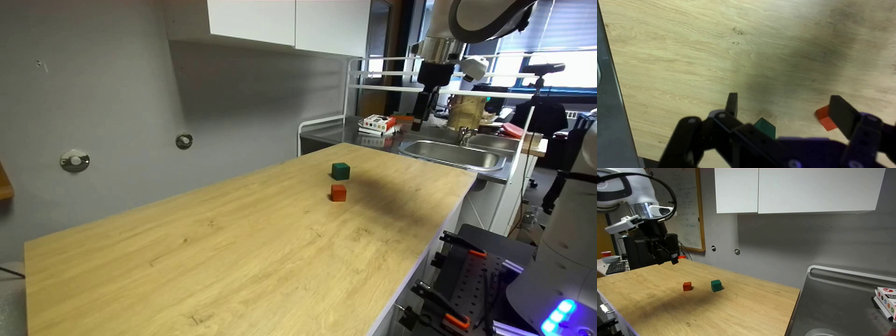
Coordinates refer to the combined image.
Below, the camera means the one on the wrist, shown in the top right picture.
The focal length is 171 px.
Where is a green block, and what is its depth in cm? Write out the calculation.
Position in the image: (767, 128)
Opposite edges: (757, 121), (775, 134)
Apparent size = sqrt((775 - 757)^2 + (134 - 121)^2) = 22 px
Real size: about 6.0 cm
Distance from the camera = focal length * real size / apparent size = 171 * 6.0 / 22 = 46.6 cm
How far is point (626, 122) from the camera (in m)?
0.580
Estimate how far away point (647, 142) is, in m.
0.608
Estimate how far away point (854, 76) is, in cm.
37.1
